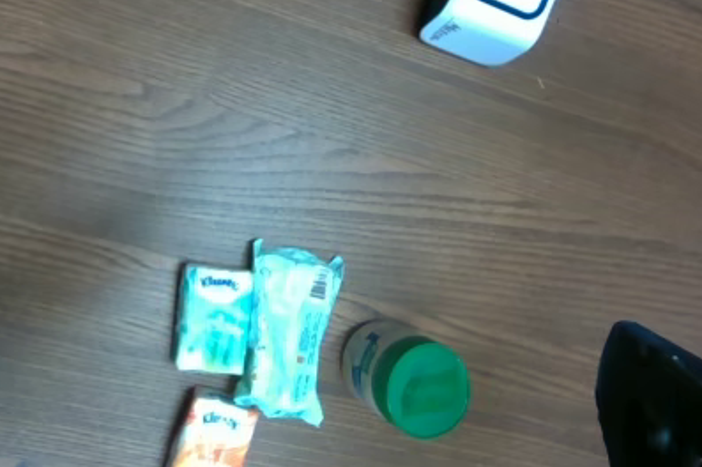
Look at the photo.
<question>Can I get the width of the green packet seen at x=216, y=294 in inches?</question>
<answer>2.0</answer>
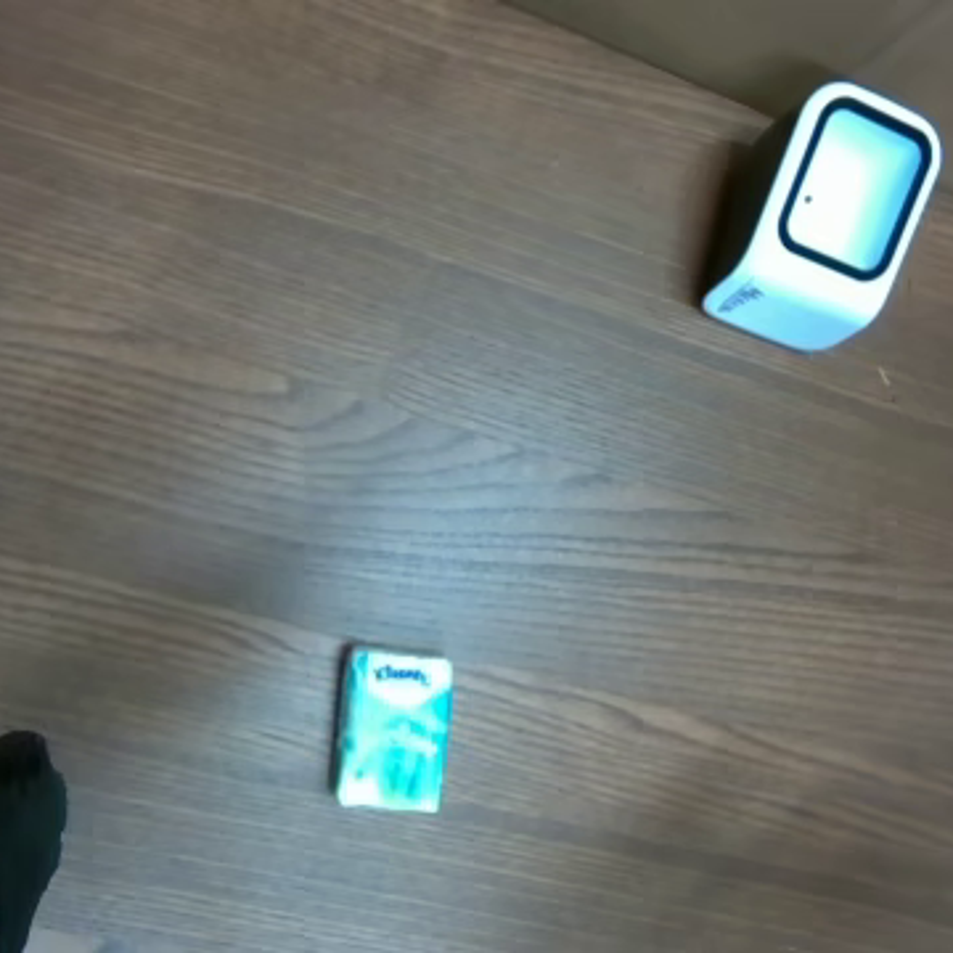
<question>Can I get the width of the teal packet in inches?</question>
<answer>2.1</answer>
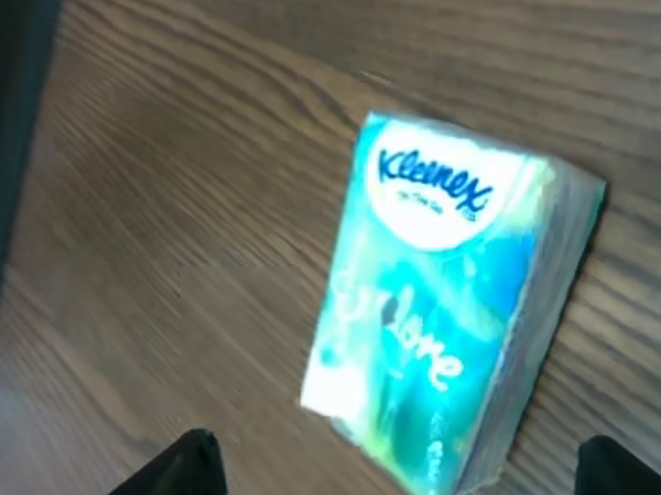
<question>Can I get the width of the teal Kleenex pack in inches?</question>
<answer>2.1</answer>
